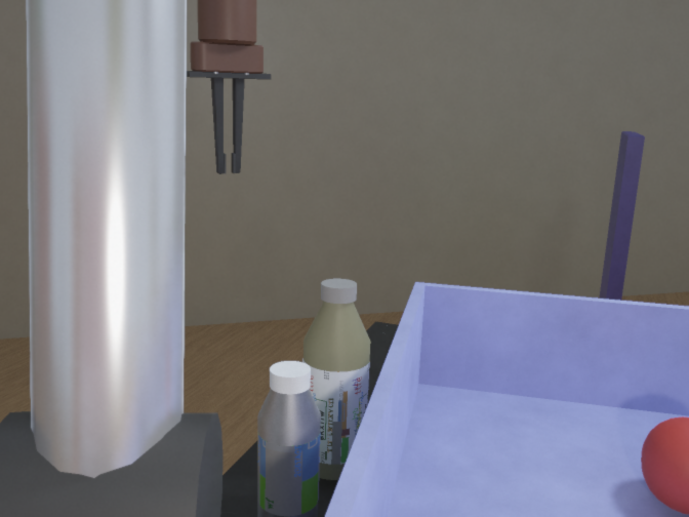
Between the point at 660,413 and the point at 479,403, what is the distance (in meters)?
0.19

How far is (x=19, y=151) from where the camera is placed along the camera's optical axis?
100.28 inches

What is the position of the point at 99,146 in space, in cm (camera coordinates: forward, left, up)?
(26.2, 10.0, 4.6)

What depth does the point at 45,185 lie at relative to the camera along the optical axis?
0.27 metres

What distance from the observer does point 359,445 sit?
0.37 m

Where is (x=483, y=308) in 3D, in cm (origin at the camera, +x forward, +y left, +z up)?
(70.1, -15.2, -5.4)

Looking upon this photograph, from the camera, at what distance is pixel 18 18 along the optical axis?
2439mm

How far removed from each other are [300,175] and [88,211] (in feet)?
8.78

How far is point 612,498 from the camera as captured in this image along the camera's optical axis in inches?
20.95

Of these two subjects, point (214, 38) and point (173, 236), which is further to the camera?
point (214, 38)

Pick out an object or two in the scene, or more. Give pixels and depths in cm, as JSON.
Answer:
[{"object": "bottle", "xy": [288, 444], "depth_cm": 46.1}]

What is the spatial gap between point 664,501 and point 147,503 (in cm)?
41.7

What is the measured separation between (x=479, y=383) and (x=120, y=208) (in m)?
0.54

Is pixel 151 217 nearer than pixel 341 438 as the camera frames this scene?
Yes

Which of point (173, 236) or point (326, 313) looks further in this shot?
point (326, 313)

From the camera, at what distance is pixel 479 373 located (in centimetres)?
71.9

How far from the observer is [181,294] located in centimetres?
30.0

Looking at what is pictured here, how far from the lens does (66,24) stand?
25.8 cm
